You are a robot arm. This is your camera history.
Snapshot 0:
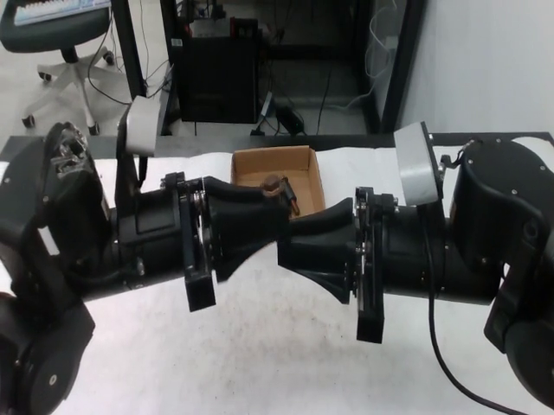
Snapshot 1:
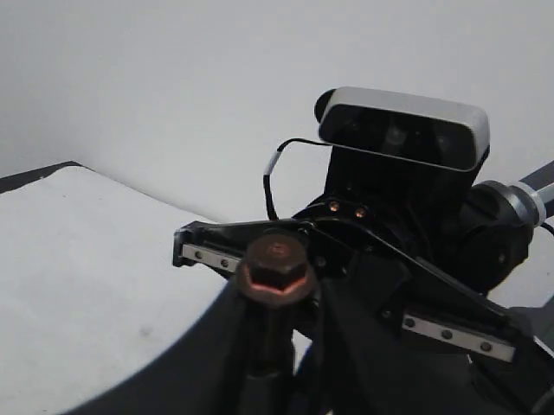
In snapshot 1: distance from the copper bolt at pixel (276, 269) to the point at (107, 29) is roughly 26 inches
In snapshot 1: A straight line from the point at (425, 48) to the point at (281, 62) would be 7 inches long.
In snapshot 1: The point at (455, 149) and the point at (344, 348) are 5 inches apart.
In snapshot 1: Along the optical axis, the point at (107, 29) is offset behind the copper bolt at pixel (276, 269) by 21 inches.
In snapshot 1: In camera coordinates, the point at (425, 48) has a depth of 21 inches.
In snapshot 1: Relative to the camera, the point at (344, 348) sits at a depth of 3 inches.
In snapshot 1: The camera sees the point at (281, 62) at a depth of 23 inches.
